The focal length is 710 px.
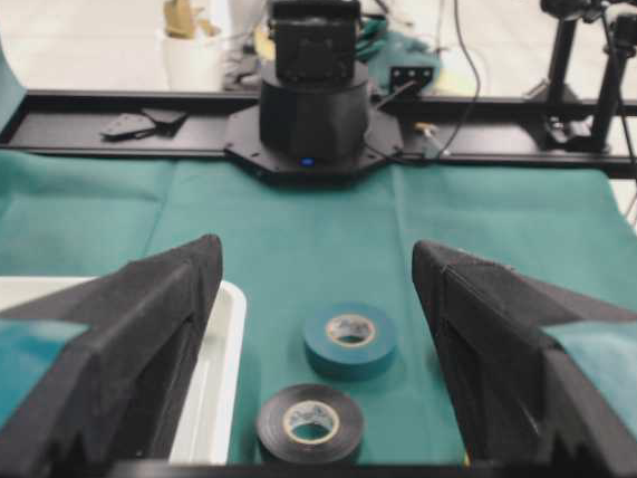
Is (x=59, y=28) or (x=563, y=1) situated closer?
(x=563, y=1)

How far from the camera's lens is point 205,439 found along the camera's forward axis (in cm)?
43.6

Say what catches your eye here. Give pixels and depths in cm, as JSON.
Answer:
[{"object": "teal roll", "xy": [379, 347], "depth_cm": 54.1}, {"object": "black roll", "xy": [280, 426], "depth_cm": 47.5}]

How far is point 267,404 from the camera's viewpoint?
49.1 centimetres

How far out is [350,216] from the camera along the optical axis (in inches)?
28.92

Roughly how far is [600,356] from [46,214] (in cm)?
70.5

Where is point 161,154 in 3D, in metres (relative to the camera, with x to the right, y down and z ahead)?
(-0.188, -0.101, 0.842)

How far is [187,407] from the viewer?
0.496 meters

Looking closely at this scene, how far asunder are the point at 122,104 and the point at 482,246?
1.771 ft

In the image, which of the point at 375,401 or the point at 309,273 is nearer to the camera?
the point at 375,401

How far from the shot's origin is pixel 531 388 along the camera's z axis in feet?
0.325

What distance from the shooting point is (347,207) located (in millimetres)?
751

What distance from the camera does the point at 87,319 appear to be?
4.10 inches

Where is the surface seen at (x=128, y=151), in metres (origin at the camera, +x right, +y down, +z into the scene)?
(-0.228, -0.105, 0.845)

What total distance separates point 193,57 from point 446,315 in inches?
67.41

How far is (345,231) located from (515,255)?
16.6 cm

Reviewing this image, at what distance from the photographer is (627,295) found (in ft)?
2.075
